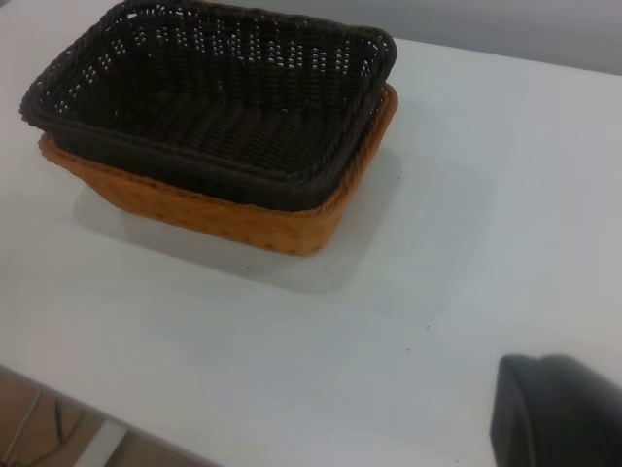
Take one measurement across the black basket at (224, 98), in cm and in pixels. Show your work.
Actual size: about 29.4 cm
Opposite edges: (45, 70), (365, 125)
Size in pixels = sqrt((365 - 45)^2 + (125 - 70)^2) = 325 px
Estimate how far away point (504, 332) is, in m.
0.479
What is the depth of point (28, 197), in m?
0.617
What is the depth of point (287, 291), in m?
0.518
